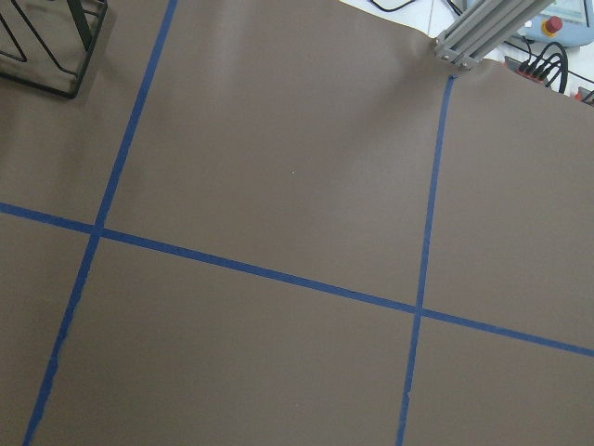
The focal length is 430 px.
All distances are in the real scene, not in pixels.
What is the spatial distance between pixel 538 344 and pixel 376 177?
0.328 m

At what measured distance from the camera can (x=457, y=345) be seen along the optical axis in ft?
1.865

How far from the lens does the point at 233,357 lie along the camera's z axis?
1.608 feet

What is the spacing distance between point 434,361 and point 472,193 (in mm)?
240

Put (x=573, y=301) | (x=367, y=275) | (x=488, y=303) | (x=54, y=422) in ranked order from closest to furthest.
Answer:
1. (x=54, y=422)
2. (x=367, y=275)
3. (x=488, y=303)
4. (x=573, y=301)

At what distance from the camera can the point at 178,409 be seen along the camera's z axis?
465 millimetres

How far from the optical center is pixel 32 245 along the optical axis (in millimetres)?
454

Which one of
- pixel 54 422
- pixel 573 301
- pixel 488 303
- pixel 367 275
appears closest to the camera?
pixel 54 422

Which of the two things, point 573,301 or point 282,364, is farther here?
point 573,301

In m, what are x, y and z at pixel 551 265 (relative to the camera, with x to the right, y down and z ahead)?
(0.374, 0.059, 0.631)

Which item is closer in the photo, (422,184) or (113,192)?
(113,192)

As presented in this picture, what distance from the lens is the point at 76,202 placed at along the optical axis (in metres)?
0.473

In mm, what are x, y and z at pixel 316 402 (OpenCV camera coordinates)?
(23, 209, 506)

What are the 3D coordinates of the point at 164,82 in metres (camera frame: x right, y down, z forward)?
(-0.160, -0.173, 0.522)

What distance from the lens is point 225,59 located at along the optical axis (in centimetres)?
54.8

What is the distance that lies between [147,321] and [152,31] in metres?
0.348

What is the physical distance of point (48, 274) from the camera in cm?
45.4

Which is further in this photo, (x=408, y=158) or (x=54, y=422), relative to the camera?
(x=408, y=158)

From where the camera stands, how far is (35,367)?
436 millimetres

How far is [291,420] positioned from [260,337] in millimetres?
101

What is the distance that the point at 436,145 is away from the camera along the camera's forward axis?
2.008 ft

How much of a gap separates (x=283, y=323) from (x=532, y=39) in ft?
2.381

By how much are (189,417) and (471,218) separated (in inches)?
17.49
